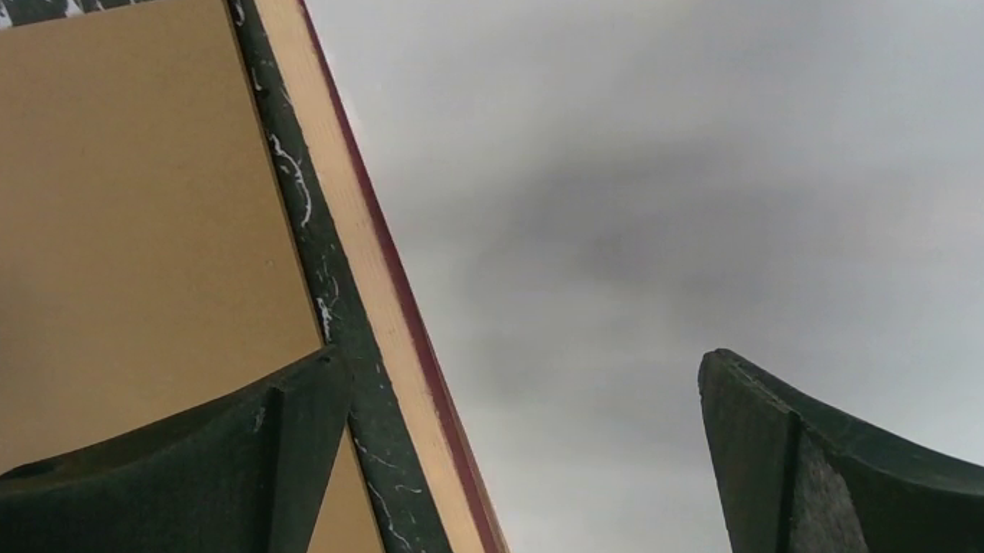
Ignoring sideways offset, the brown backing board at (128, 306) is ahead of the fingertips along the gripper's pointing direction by 10 centimeters.
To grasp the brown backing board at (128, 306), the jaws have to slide left.
